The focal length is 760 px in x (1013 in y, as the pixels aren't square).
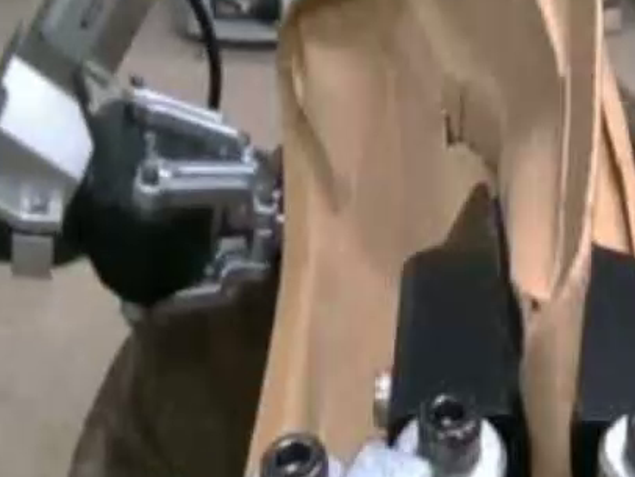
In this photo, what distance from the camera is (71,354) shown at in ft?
3.514

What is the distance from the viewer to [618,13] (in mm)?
1851

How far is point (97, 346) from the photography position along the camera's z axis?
107.6 centimetres

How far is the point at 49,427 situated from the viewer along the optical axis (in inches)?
38.16
